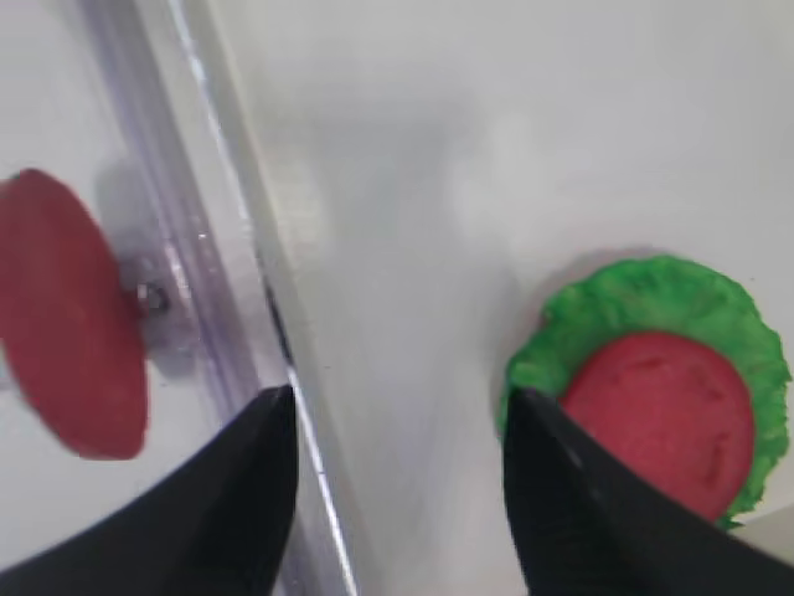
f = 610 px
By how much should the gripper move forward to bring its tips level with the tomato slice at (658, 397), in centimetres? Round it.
8 centimetres along the approach axis.
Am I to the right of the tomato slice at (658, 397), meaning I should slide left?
Nope.
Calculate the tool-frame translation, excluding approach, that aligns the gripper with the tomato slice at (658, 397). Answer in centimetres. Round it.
You'd move 9 centimetres to the right and 5 centimetres down.
